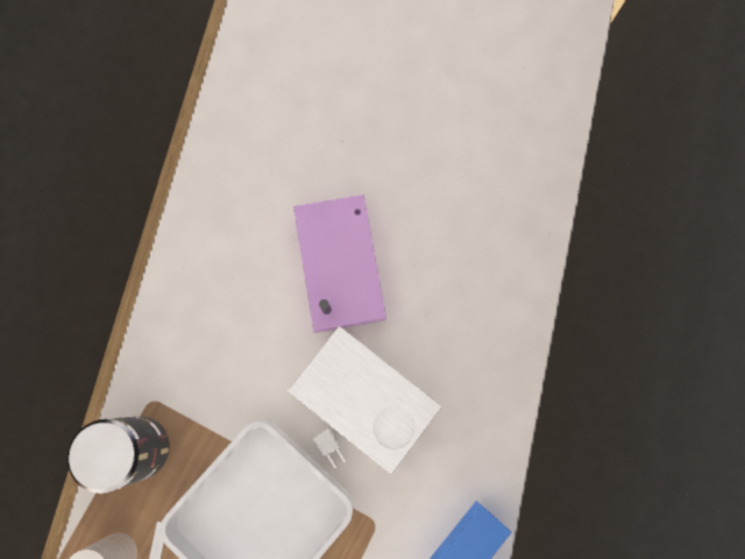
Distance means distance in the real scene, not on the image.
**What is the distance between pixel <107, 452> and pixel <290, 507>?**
21.8 cm

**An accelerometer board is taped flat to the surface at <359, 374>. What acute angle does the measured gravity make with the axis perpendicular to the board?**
0°

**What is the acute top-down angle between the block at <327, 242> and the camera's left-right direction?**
80°

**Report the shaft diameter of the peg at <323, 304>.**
1.2 cm

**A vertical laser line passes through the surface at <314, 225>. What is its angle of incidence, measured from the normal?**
0°

